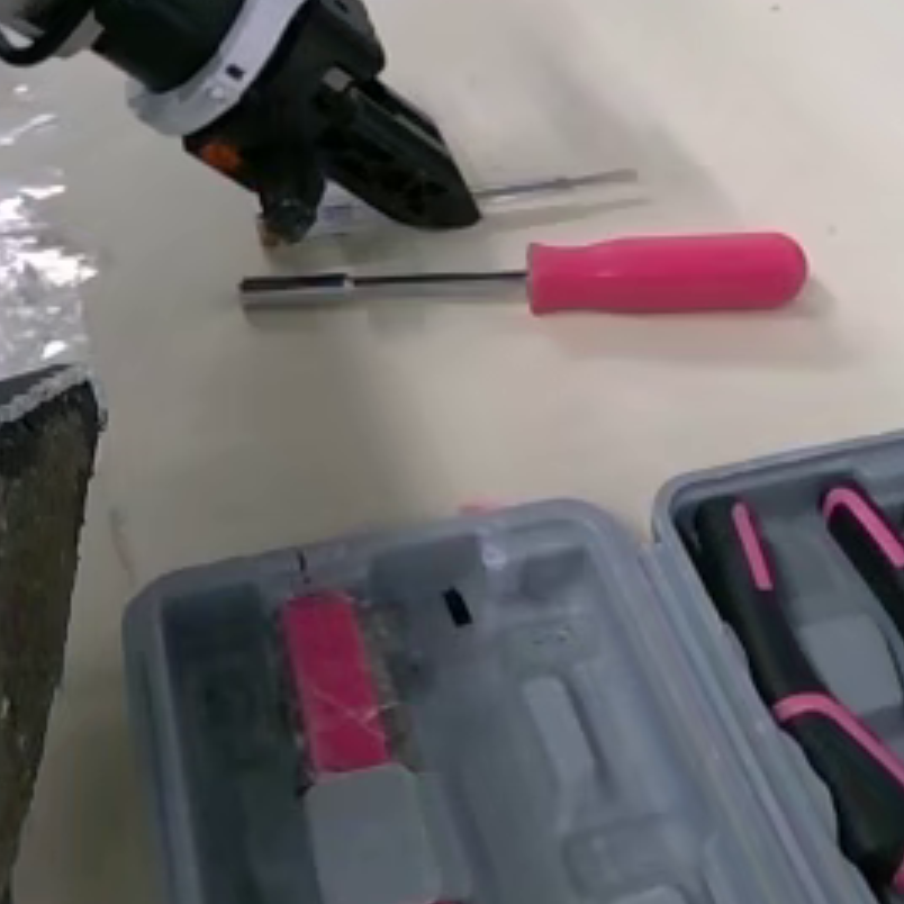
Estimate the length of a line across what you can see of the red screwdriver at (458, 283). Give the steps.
True span: about 16.9 cm
Endpoints: (240, 293), (807, 268)
Apparent span = sqrt((807 - 240)^2 + (293 - 268)^2) = 568 px
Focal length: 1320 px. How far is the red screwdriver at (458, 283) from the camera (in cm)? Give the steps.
Depth = focal length * true span / apparent span = 1320 * 16.9 / 568 = 39.3 cm
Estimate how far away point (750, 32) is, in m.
0.534
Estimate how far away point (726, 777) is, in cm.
26.8
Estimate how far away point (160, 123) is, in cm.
38.2
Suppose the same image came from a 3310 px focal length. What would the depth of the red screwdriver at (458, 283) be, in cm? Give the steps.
Depth = focal length * true span / apparent span = 3310 * 16.9 / 568 = 98.5 cm
